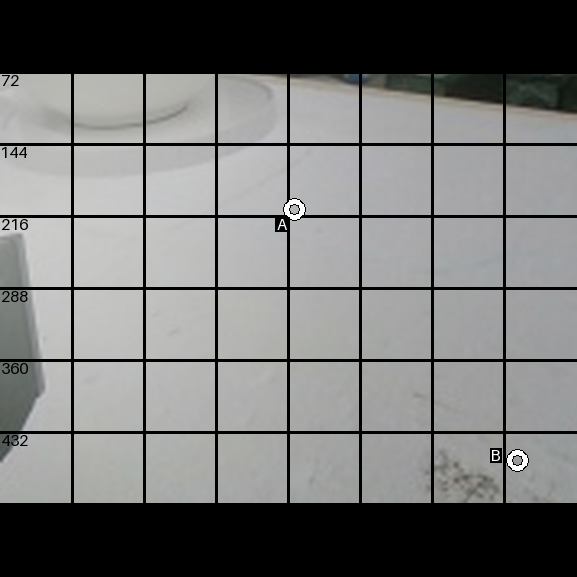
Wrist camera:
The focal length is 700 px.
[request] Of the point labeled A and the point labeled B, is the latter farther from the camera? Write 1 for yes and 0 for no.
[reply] 0
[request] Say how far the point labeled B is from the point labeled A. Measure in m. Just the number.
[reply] 0.166
